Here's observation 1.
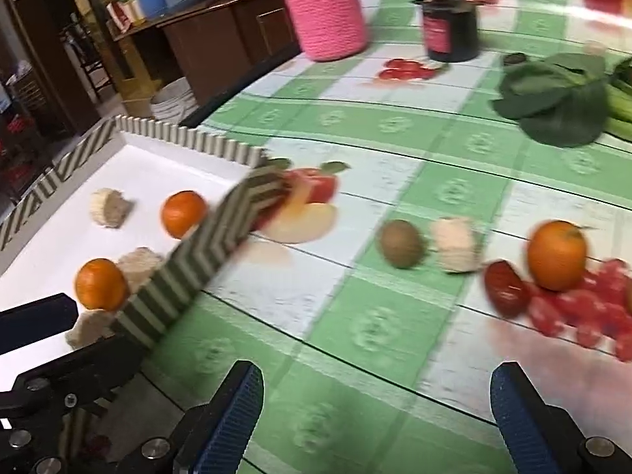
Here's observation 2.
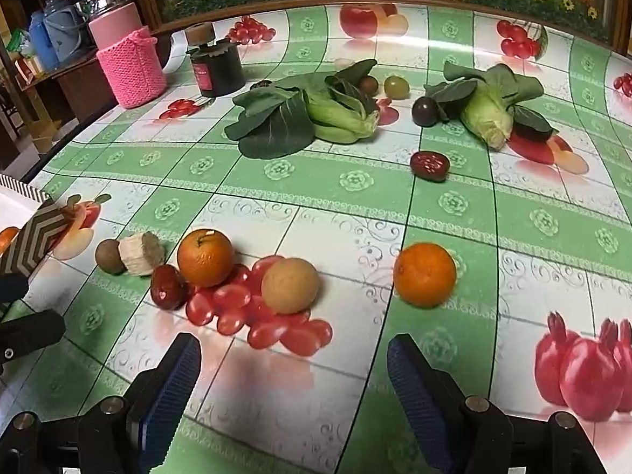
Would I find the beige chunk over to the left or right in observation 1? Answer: right
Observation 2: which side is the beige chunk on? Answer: left
